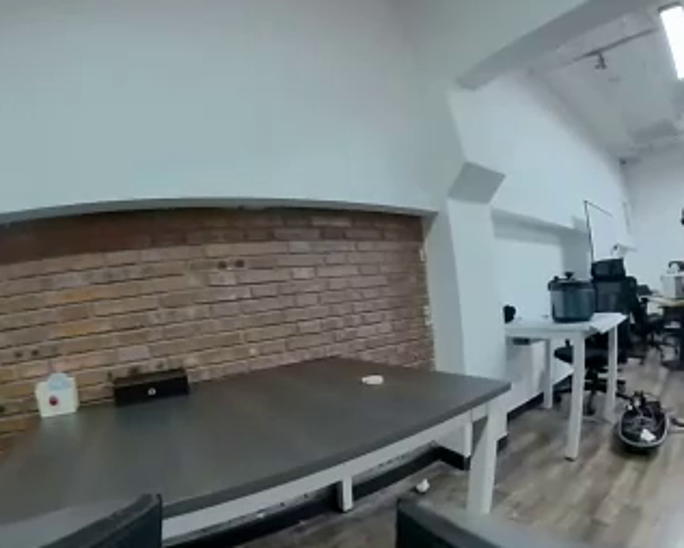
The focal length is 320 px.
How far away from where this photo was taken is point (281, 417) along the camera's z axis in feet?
2.22

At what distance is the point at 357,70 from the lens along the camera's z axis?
1644mm

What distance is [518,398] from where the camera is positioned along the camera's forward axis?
88.36 inches

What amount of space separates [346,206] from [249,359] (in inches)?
31.63

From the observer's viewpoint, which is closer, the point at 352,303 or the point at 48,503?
the point at 48,503

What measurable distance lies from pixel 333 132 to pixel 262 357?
3.430 ft

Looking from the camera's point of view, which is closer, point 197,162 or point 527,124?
point 197,162

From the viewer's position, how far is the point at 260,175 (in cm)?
123.6

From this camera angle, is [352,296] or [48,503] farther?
[352,296]

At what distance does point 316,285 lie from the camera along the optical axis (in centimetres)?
145.9

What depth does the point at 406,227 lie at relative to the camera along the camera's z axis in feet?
6.04

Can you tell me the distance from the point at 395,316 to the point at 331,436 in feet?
3.92

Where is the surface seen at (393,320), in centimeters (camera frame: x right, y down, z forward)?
(27.1, 23.5, 169.1)

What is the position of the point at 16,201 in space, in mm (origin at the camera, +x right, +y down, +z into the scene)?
(-1012, -289, 733)

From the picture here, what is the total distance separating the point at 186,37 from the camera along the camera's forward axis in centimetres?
115.9

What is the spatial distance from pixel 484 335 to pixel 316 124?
138.8 centimetres

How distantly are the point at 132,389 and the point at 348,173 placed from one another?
4.054 ft

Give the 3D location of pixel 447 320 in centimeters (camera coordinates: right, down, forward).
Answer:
(57.8, 23.9, 176.6)

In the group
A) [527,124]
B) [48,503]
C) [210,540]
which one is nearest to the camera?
[48,503]

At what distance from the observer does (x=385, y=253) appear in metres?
1.72

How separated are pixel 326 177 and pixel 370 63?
0.83 metres

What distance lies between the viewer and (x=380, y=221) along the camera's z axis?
5.706 ft

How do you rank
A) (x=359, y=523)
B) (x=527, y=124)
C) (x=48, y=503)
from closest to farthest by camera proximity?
(x=48, y=503) → (x=359, y=523) → (x=527, y=124)
